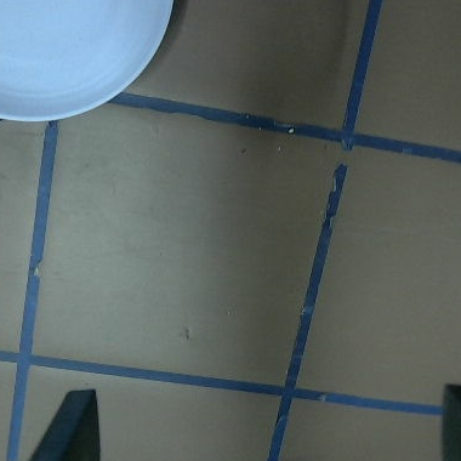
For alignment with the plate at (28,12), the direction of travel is left.
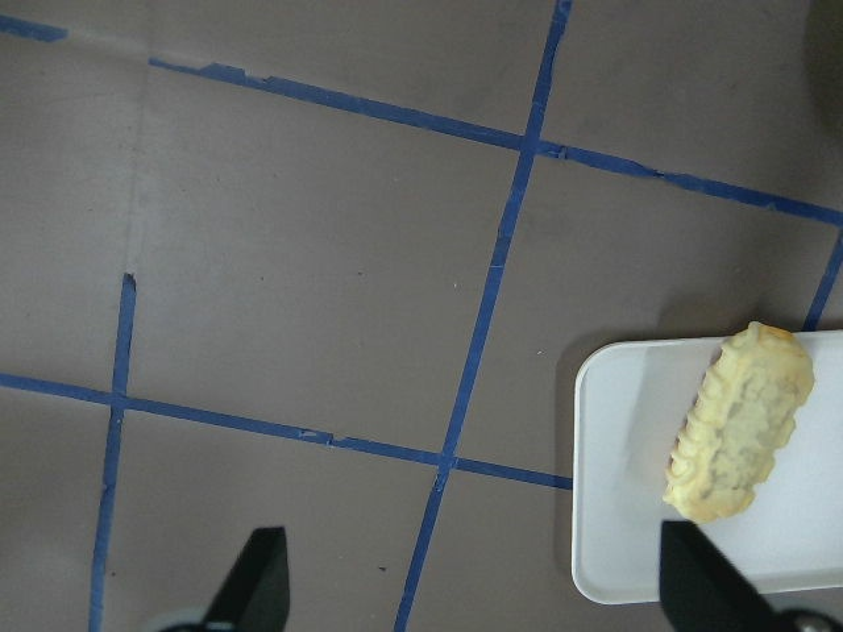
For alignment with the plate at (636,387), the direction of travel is right.
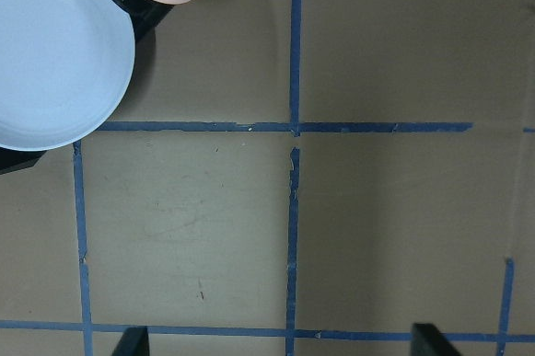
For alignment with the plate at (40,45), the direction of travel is left.
